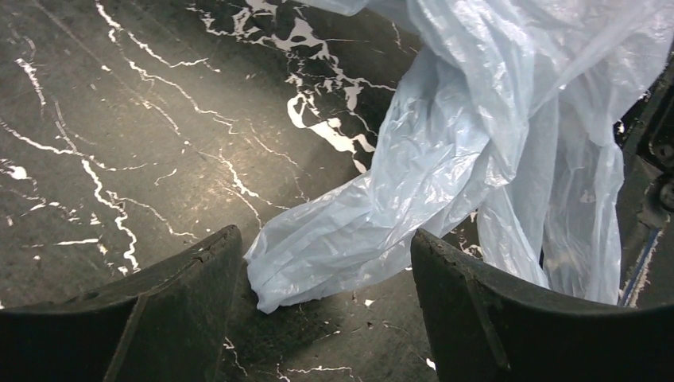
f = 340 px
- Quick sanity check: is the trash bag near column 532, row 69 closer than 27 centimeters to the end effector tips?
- yes
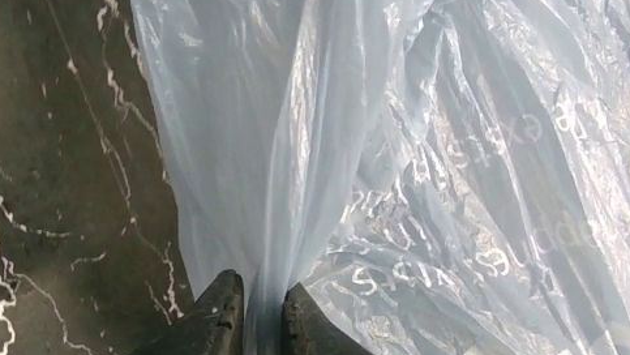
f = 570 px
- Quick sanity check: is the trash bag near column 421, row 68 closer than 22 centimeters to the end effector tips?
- yes
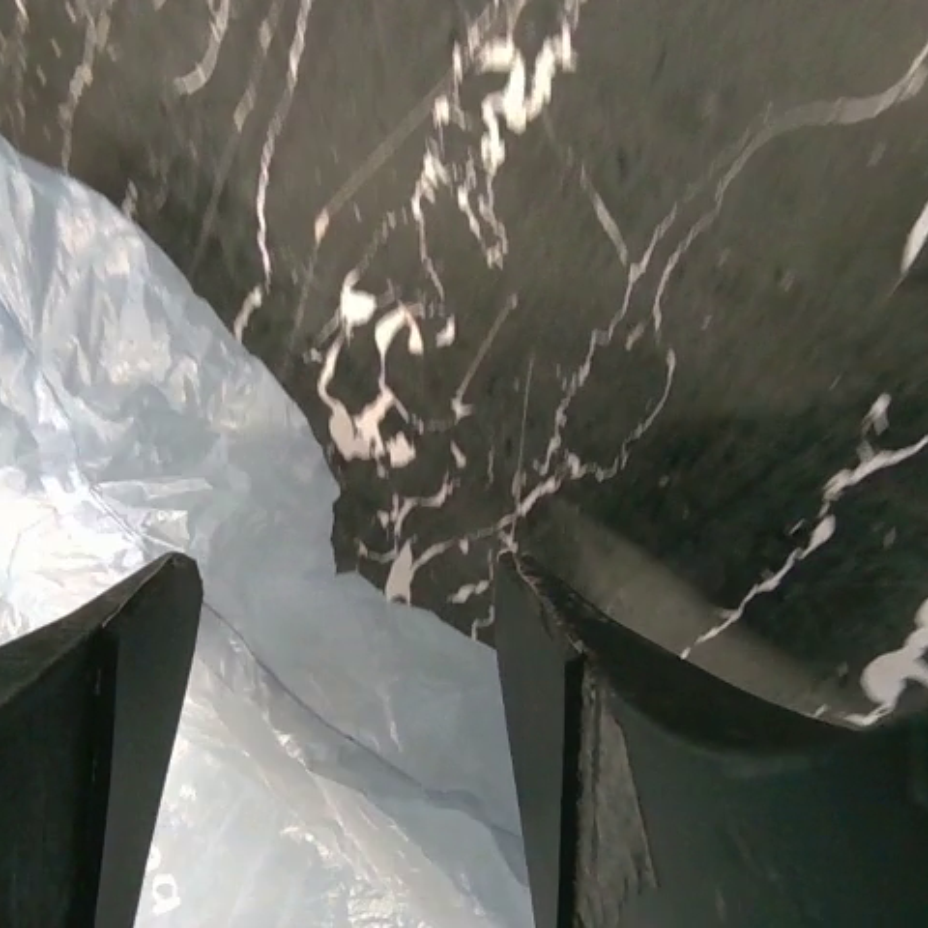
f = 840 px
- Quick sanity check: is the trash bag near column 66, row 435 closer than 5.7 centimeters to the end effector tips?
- no
